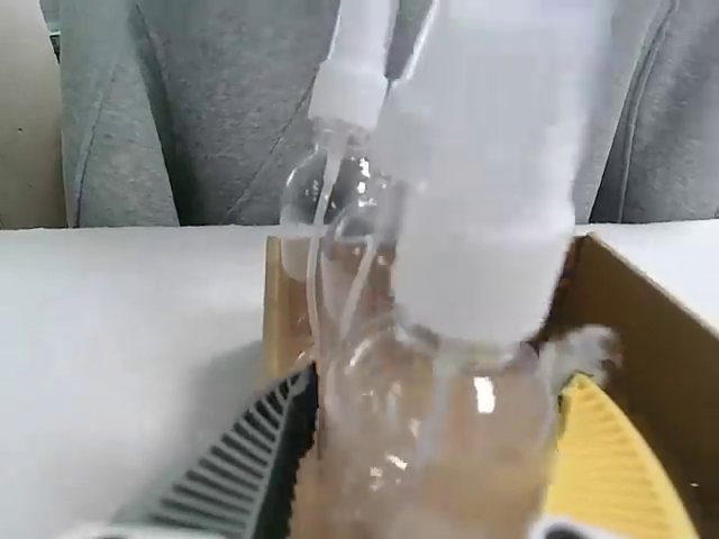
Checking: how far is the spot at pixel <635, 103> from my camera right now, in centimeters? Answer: 37.4 centimeters
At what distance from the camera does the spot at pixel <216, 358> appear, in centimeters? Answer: 23.2 centimeters
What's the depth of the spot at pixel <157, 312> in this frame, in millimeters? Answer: 259 millimeters
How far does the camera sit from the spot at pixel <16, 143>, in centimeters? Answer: 93.4 centimeters
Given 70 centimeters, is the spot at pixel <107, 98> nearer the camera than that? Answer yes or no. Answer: yes
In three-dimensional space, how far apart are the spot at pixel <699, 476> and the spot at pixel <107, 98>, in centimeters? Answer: 35.2 centimeters
